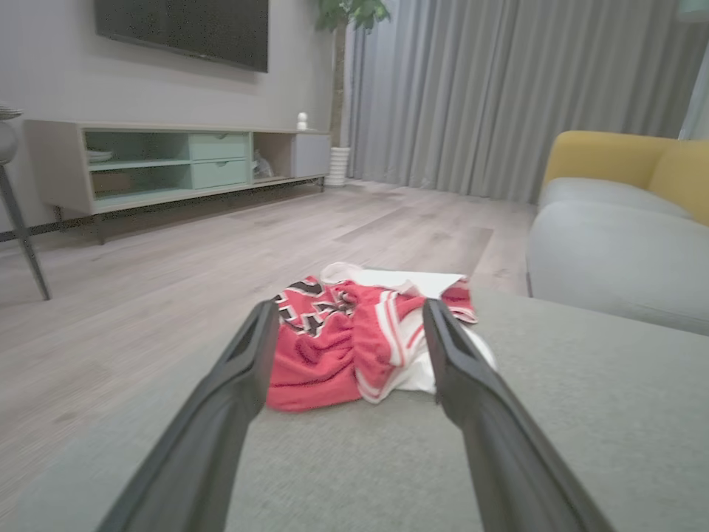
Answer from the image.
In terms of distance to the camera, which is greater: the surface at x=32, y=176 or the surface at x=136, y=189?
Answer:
the surface at x=136, y=189
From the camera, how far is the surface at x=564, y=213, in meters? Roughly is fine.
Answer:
1.3 m
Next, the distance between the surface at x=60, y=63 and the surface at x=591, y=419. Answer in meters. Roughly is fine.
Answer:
2.2 m
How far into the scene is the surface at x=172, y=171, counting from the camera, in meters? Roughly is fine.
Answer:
2.0 m
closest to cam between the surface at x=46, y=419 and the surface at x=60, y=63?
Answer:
the surface at x=46, y=419
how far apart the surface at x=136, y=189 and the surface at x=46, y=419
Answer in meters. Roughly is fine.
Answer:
1.5 m
